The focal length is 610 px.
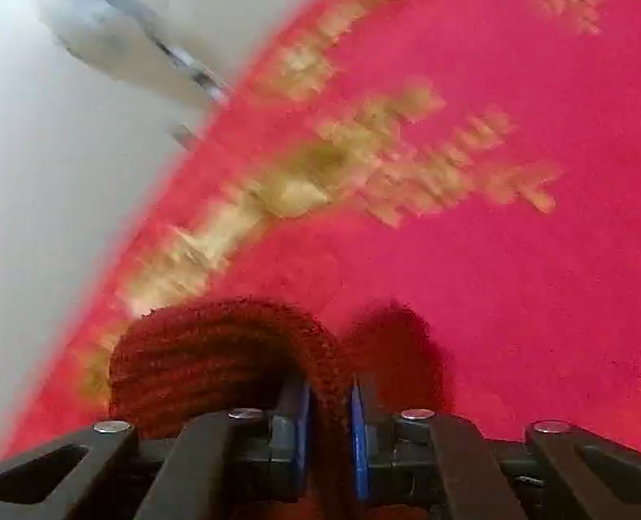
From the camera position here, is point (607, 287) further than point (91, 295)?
No

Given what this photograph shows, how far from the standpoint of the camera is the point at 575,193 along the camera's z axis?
323mm

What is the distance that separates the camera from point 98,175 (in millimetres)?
1988

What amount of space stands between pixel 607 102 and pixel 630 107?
2.2 cm

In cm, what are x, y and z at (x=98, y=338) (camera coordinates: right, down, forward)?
(-29.9, 10.7, 78.0)

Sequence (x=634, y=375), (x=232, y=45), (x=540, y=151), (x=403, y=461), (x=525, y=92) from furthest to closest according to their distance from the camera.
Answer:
(x=232, y=45)
(x=525, y=92)
(x=540, y=151)
(x=634, y=375)
(x=403, y=461)

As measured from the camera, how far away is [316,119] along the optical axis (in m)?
0.768

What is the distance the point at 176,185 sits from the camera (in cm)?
106.5

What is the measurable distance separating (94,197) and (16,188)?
286 mm

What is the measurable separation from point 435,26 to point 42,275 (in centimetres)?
145.2

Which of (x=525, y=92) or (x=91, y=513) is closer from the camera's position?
(x=91, y=513)

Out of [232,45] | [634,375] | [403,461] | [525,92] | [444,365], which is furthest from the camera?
[232,45]

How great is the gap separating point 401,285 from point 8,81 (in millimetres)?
1902

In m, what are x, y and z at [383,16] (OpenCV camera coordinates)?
(0.098, -0.383, 0.905)

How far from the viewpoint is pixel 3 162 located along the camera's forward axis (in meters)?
1.723

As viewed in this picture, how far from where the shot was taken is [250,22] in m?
2.126

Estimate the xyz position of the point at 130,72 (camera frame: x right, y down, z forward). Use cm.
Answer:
(-72.7, -71.0, 217.4)

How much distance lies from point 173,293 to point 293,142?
9.48 inches

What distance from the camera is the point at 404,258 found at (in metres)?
0.402

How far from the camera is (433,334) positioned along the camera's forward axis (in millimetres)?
328

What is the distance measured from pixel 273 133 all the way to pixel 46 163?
1.299 metres

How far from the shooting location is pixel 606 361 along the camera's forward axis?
235mm
